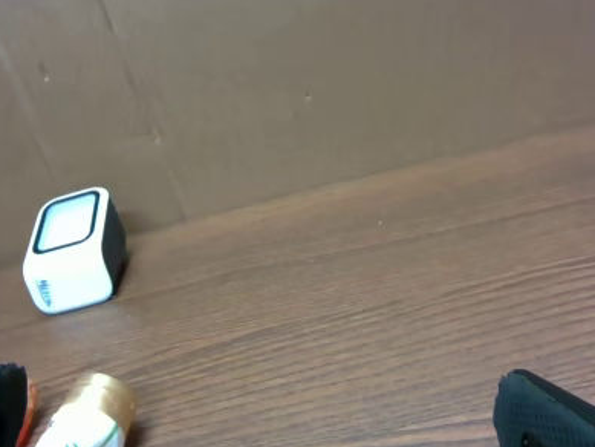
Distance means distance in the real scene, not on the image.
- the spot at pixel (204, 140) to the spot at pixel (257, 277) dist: 21.6 cm
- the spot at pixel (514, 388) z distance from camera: 9.2 cm
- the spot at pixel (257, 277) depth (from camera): 48.6 cm
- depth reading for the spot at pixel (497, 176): 55.0 cm
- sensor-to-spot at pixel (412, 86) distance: 59.1 cm
